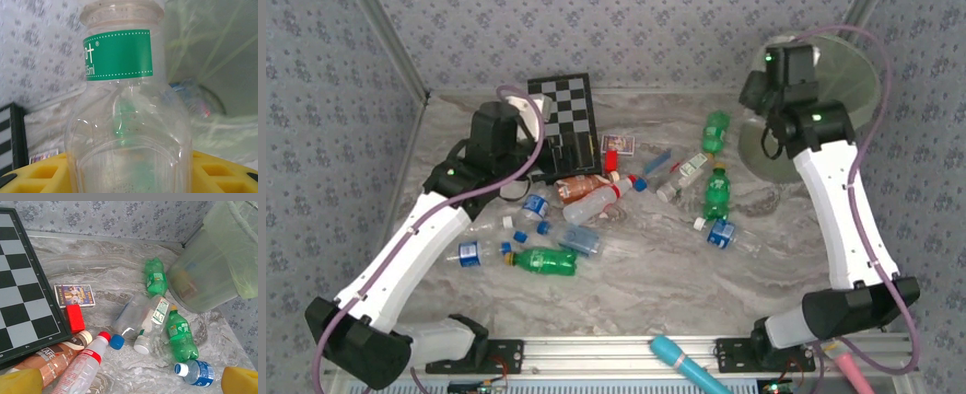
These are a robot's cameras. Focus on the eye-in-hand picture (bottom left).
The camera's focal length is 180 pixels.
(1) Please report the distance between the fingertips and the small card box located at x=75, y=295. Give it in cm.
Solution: The distance from the fingertips to the small card box located at x=75, y=295 is 36.2 cm.
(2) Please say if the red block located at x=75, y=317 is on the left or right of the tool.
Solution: To line up with the red block located at x=75, y=317, the gripper must shift left.
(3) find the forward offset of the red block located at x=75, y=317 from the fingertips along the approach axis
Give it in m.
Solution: Counting only the direction the gripper points, the red block located at x=75, y=317 is ahead of the jaw tips by 0.272 m.
